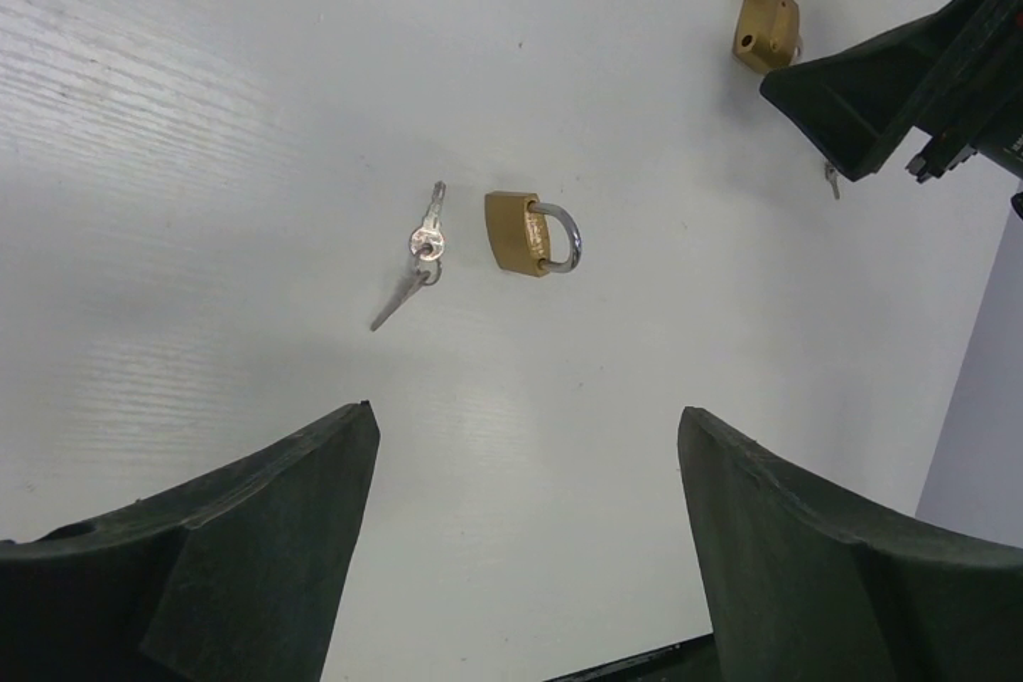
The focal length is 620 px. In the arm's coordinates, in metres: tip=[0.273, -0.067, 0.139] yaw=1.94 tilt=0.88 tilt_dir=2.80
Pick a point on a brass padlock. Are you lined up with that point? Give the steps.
Brass padlock: at (516, 223)
Where the gripper would land if lowered straight down: (334, 319)
Offset right in the picture ≈ 0.076 m
Offset up in the picture ≈ 0.037 m
Picture right, in the arm's axes = (cos(yaw), sin(yaw)) = (cos(1.94), sin(1.94)) = (-0.361, 0.933)
Picture up, in the arm's axes = (-sin(yaw), cos(yaw)) = (-0.933, -0.361)
Move = offset right × picture right + offset up × picture up = 0.076 × (-0.361, 0.933) + 0.037 × (-0.933, -0.361) = (-0.062, 0.058) m
Goal = tip + move = (0.273, -0.067) + (-0.062, 0.058) = (0.211, -0.009) m
Length of the move = √((-0.062)² + 0.058²) = 0.085 m
Lined up (within 0.02 m)? 0.085 ≥ 0.02, so no
